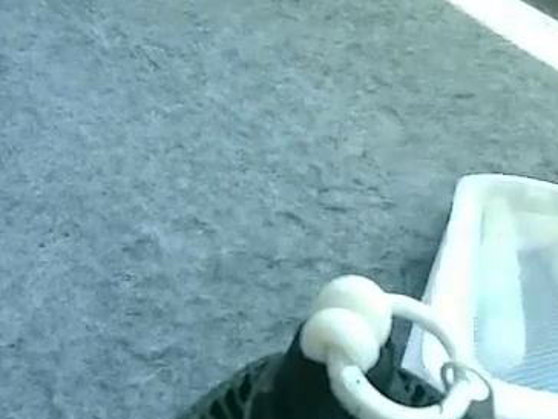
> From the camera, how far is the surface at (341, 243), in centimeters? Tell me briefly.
Measured from the camera, the surface at (341, 243) is 28.8 cm away.
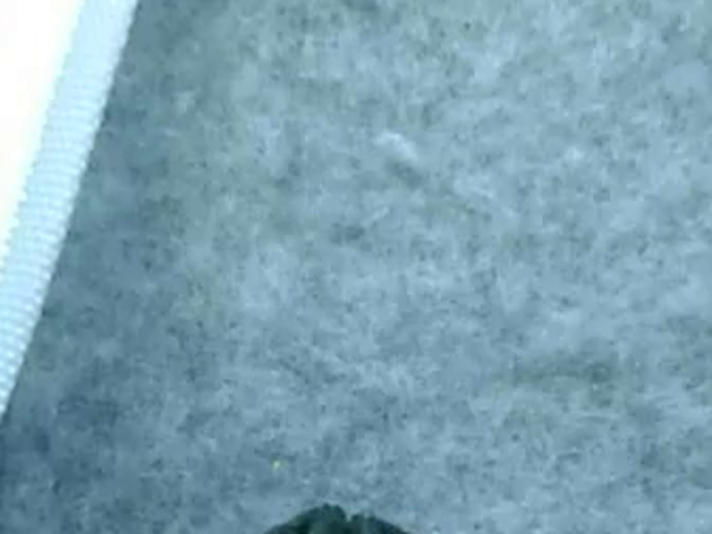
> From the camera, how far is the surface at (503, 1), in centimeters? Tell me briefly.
Measured from the camera, the surface at (503, 1) is 15.2 cm away.
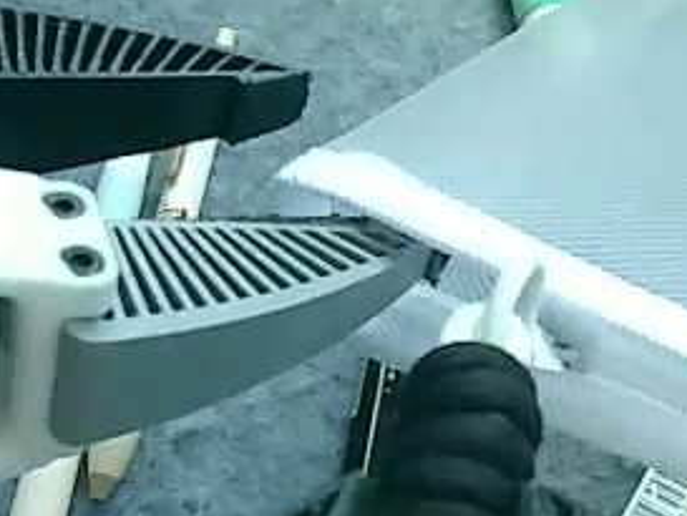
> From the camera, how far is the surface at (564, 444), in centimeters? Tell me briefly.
Measured from the camera, the surface at (564, 444) is 26.7 cm away.
